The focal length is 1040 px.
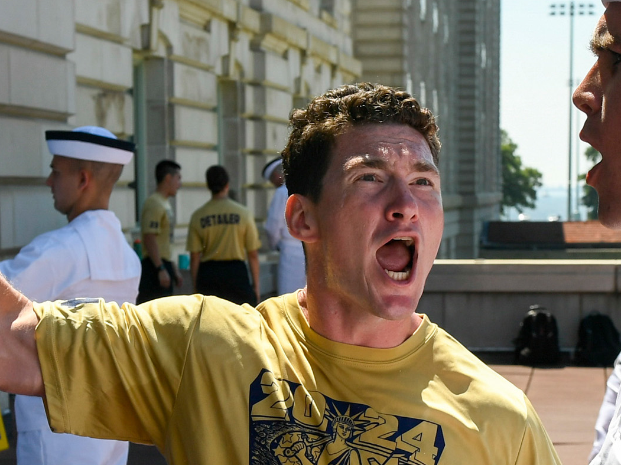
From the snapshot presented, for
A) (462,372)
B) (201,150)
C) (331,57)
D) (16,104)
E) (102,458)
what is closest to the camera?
(462,372)

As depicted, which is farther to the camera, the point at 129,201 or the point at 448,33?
the point at 448,33

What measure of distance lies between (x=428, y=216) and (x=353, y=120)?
30 centimetres

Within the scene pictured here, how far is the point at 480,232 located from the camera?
5178 centimetres

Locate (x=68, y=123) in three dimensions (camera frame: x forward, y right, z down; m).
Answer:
(10.56, -2.42, -1.09)

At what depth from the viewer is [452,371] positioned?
8.00 ft

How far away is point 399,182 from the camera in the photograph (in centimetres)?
250

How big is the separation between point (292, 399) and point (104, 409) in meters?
0.43

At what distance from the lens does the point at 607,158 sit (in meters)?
1.59

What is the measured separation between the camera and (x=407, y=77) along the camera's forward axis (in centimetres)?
2939

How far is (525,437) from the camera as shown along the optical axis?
2.35m

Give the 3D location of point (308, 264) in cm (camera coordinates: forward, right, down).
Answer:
(267, -1, 8)

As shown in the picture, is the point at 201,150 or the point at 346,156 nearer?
the point at 346,156

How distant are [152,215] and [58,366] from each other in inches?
369

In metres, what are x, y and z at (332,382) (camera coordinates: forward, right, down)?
(2.39, 0.05, 0.35)

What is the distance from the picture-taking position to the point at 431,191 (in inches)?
101

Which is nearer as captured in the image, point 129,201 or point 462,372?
point 462,372

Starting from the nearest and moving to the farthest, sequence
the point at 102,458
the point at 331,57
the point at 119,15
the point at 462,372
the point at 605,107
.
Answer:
the point at 605,107
the point at 462,372
the point at 102,458
the point at 119,15
the point at 331,57

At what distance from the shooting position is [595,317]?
11.9 metres

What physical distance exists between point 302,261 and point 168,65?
4.16m

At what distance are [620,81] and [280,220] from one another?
9927 mm

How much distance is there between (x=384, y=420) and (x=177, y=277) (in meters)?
9.82

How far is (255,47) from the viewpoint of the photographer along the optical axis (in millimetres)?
17798
